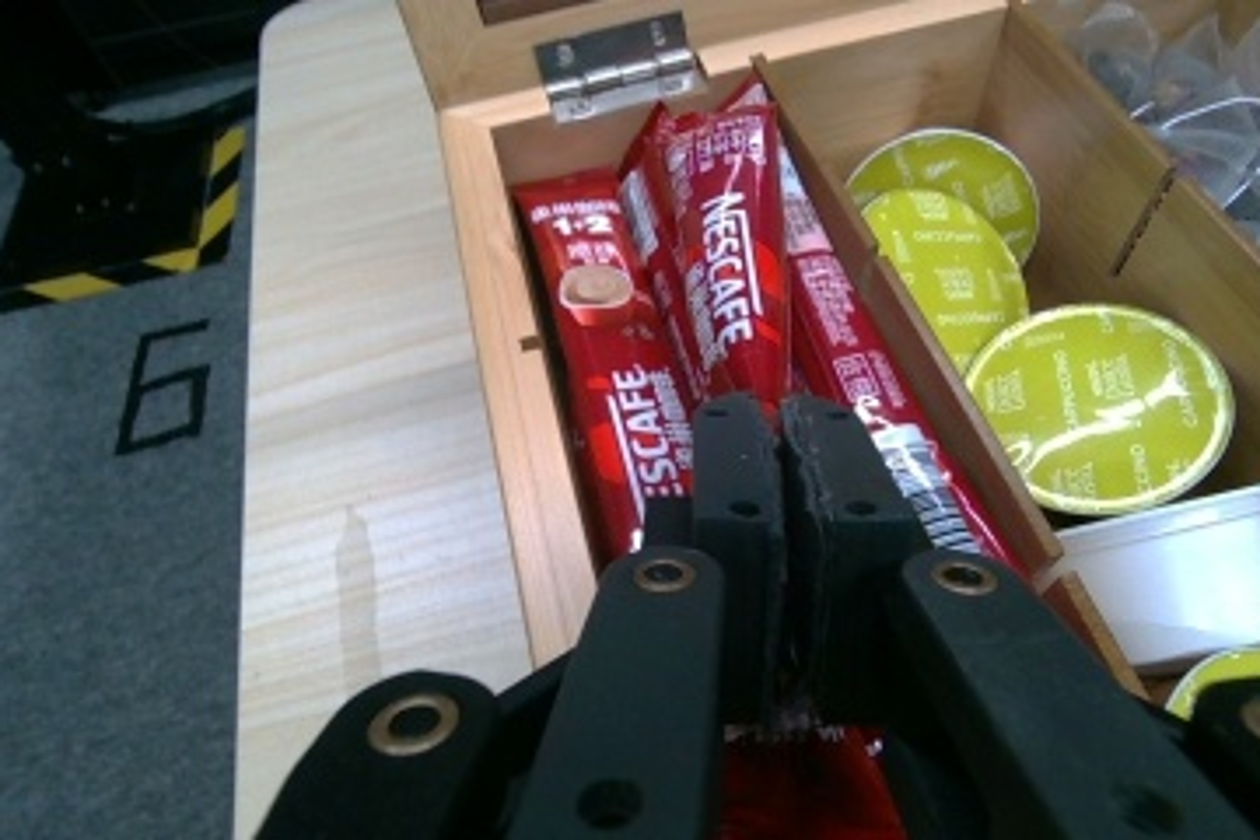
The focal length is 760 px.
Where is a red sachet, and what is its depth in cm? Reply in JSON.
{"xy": [628, 411], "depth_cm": 13.8}
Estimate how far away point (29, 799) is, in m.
0.745
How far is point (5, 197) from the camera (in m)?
1.235
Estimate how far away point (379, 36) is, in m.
0.338
